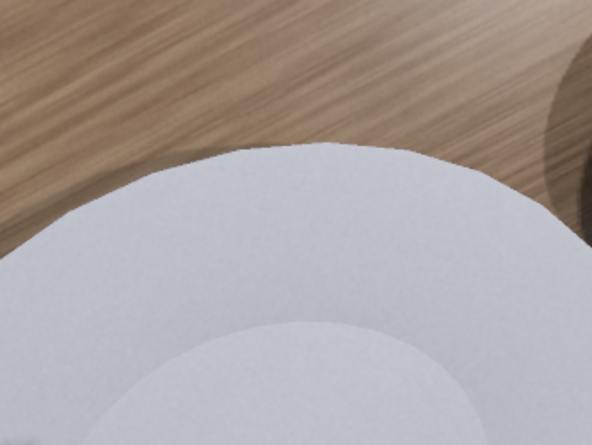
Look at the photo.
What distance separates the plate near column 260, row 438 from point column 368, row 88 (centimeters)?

10.6 centimeters

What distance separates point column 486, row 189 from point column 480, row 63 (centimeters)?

3.4 centimeters

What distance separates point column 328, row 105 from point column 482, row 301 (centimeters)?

7.2 centimeters

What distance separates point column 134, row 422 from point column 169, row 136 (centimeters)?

8.2 centimeters

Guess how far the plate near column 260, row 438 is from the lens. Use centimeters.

22.3 centimeters

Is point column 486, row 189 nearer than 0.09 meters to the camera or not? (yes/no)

no

